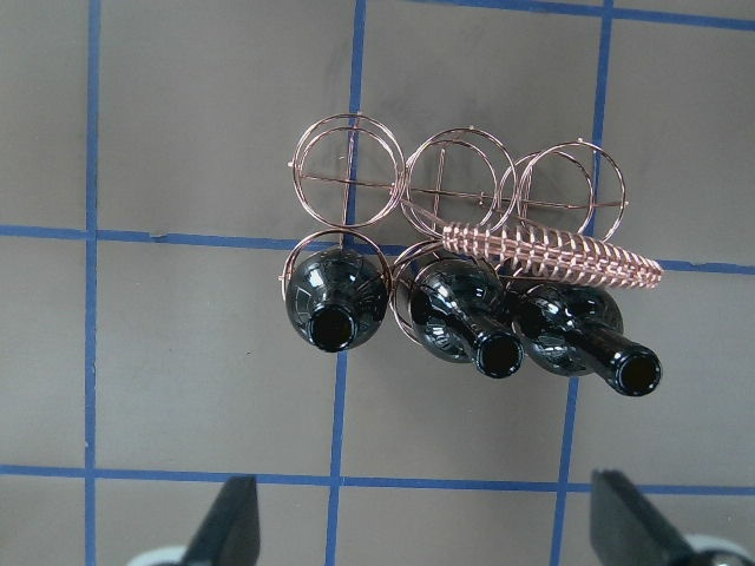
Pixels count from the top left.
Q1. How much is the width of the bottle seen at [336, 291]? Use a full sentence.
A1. The bottle seen at [336, 291] measures 7.1 cm across.

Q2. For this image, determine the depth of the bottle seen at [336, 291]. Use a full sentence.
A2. The bottle seen at [336, 291] has a depth from the camera of 34.6 cm.

